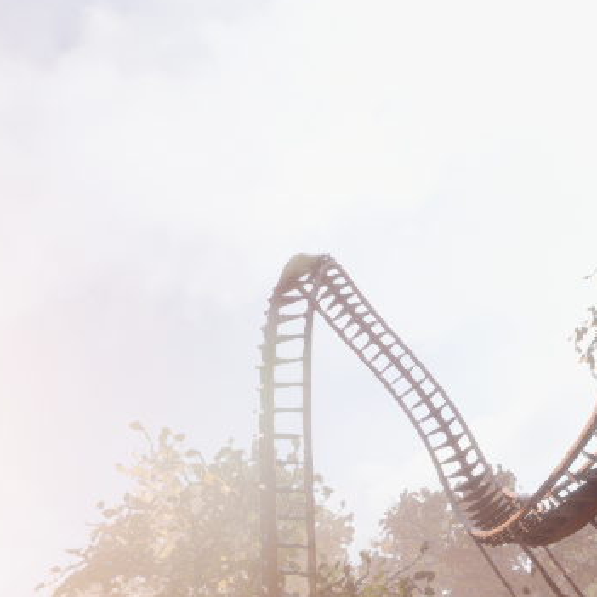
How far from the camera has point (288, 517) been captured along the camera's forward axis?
61.3 ft

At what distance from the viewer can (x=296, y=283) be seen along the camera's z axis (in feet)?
71.3

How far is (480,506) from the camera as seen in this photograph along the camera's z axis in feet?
79.9

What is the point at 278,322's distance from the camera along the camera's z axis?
69.0 ft

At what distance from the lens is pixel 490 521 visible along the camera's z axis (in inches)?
860

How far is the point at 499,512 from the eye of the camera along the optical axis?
2261 cm

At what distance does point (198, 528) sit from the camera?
22.6 m

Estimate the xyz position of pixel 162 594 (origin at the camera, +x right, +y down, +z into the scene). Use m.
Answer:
(-5.14, 11.01, 20.27)

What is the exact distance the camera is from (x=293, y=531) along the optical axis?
2683 cm

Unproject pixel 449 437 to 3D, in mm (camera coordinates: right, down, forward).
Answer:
(7647, 7116, 28367)

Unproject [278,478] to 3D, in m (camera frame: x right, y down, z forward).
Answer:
(-1.00, 8.11, 24.68)

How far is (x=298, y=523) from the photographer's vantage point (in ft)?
84.2
